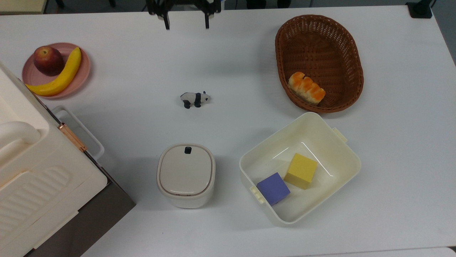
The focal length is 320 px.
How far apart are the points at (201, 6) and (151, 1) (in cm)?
9.5
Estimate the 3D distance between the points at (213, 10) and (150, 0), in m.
0.12
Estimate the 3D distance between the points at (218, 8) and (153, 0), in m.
0.12
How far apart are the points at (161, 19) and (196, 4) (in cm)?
8.7
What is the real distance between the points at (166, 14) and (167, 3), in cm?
4.7
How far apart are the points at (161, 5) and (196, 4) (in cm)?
7.8
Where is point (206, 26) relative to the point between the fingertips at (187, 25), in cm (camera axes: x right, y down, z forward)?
4.3, 0.4, -1.1
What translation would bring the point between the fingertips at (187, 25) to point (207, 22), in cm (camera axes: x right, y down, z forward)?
4.5, -0.2, -1.4
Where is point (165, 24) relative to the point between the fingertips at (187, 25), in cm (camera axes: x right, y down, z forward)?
-4.2, 0.3, -2.2
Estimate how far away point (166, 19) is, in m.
0.65
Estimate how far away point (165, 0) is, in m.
0.62
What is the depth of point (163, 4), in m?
0.62
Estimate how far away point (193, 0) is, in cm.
59.8
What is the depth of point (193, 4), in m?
0.61
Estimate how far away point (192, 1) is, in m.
0.60
